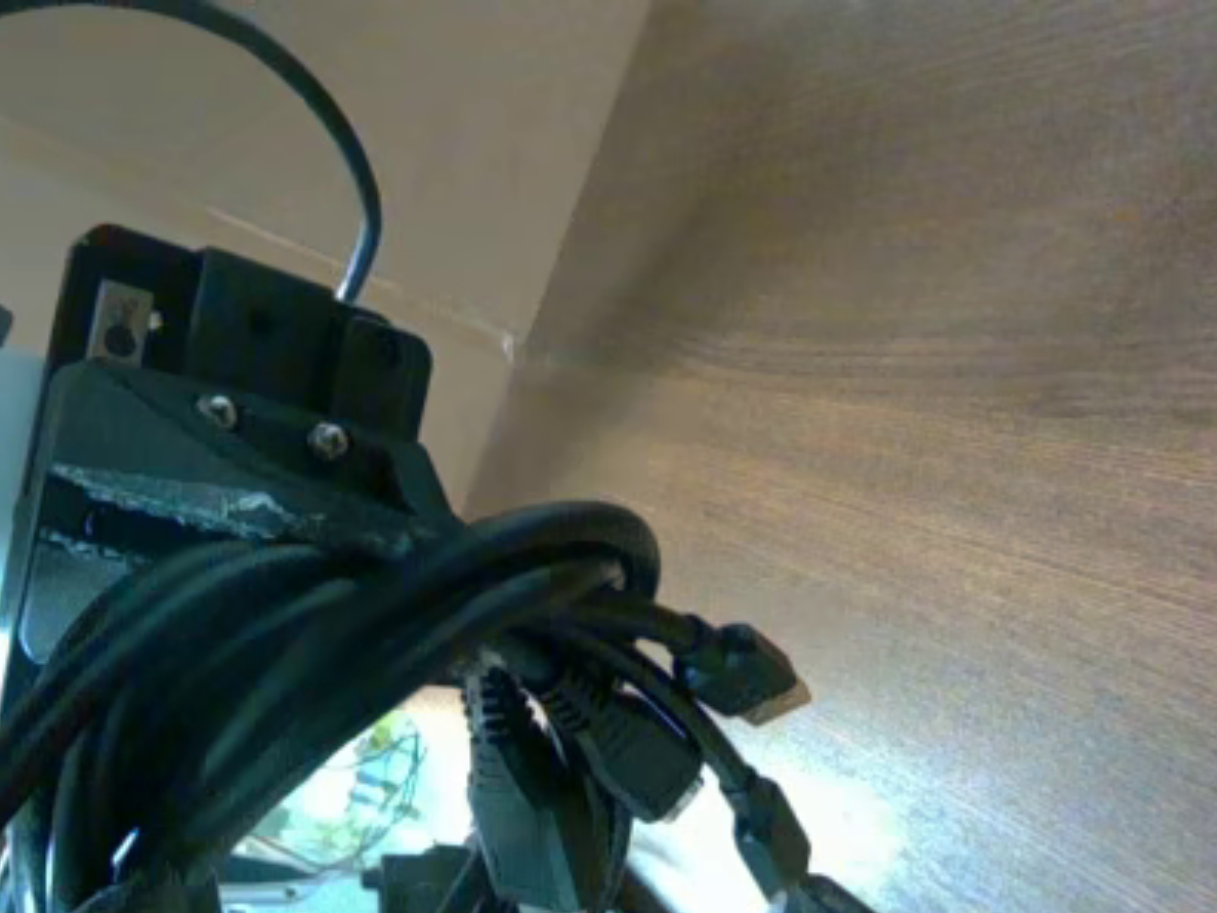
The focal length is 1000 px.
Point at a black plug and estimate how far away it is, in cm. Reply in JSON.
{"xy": [736, 671], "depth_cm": 16.5}
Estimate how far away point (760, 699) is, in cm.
16.9
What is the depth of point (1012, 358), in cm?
45.9
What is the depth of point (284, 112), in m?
0.911
